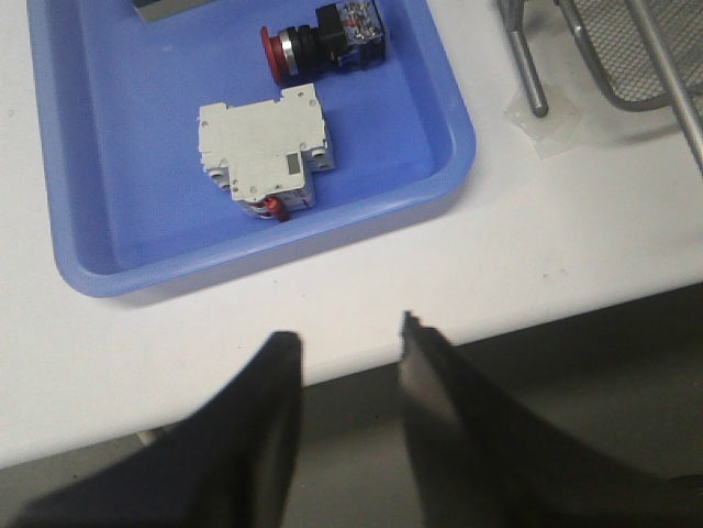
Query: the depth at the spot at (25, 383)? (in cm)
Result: 34 cm
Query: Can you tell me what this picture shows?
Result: A blue tray holding a few electrical parts sits on a white table, with part of a metal mesh object at the upper right and blurry dark gripper fingers at the bottom.
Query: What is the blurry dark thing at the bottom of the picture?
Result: It looks like the two fingers of the gripper.
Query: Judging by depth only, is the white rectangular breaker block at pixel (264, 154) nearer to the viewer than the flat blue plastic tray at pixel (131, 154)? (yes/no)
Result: Yes
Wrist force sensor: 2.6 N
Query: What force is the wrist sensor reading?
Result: The wrist force sensor reads 2.6 N.
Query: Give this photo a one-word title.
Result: Workbench
